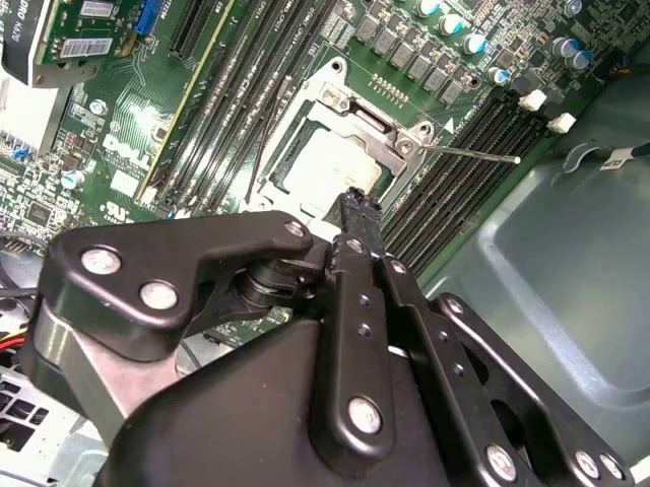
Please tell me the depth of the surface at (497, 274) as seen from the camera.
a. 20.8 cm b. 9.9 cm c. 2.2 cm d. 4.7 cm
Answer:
a
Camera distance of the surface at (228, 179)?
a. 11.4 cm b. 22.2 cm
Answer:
b
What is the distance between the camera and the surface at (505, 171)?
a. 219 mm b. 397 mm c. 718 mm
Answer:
a
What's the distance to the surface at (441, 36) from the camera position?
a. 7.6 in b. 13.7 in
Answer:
a
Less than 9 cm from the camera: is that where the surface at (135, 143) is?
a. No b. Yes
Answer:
a
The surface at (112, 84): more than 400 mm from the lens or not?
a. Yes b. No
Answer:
b
